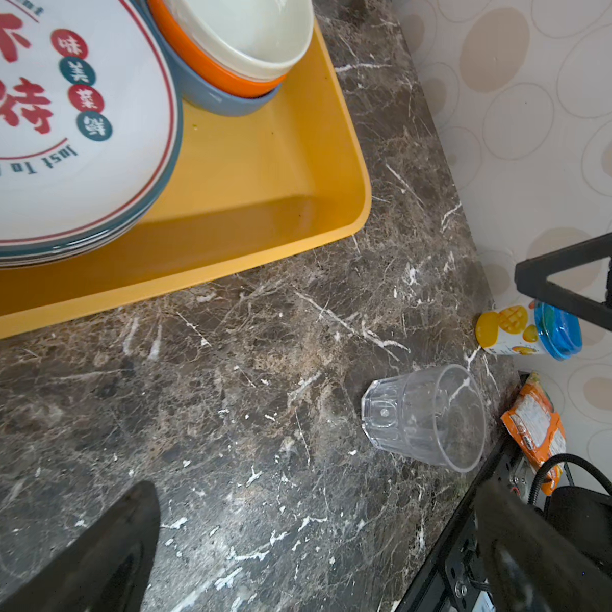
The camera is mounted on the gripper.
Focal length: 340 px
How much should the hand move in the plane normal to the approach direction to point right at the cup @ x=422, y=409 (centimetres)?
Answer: right: 8.9 centimetres and down: 11.0 centimetres
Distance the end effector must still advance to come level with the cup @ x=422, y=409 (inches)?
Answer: ~6.1 inches
